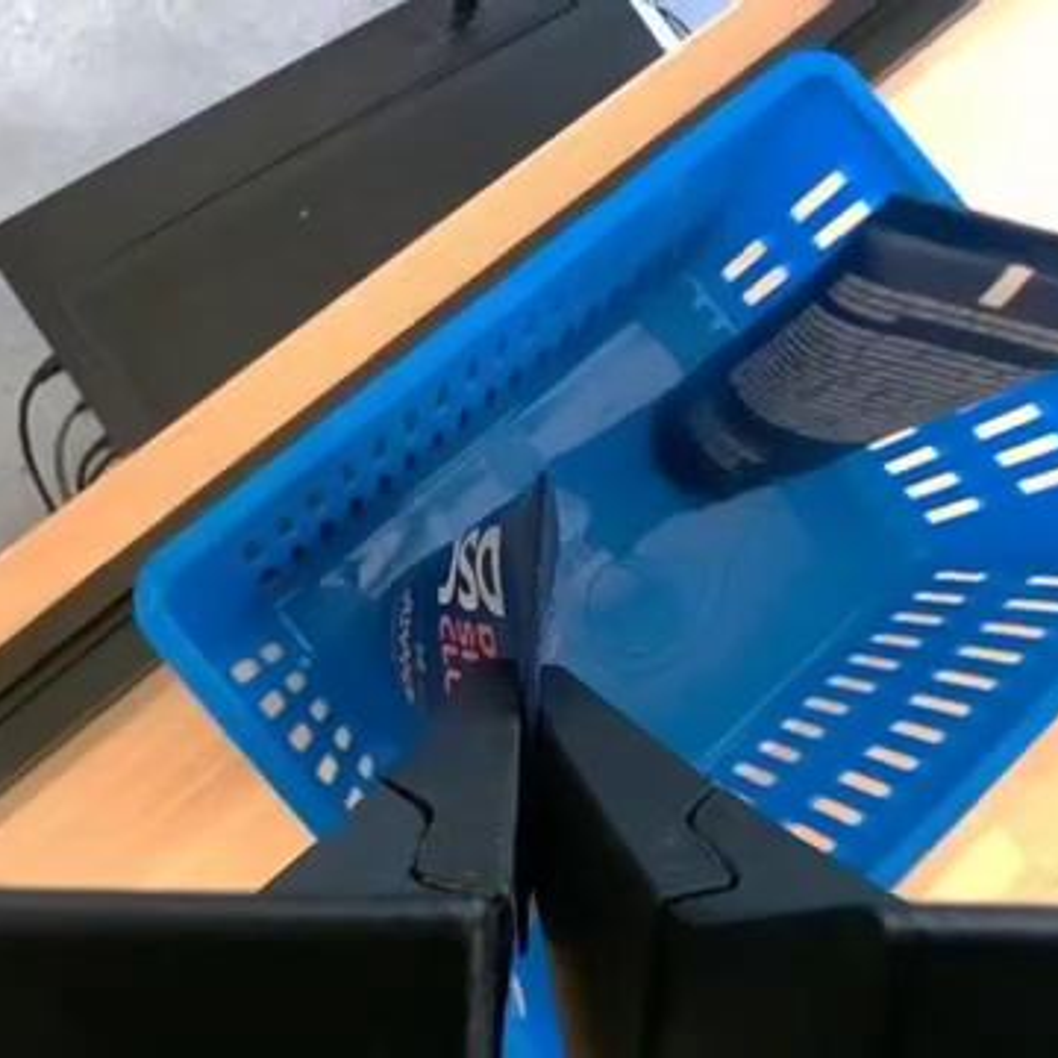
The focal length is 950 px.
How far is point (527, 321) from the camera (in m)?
0.166
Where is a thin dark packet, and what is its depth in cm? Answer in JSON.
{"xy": [959, 304], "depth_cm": 12.3}
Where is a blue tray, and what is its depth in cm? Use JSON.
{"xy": [847, 627], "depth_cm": 21.0}
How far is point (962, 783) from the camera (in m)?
0.152
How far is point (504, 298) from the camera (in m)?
0.152
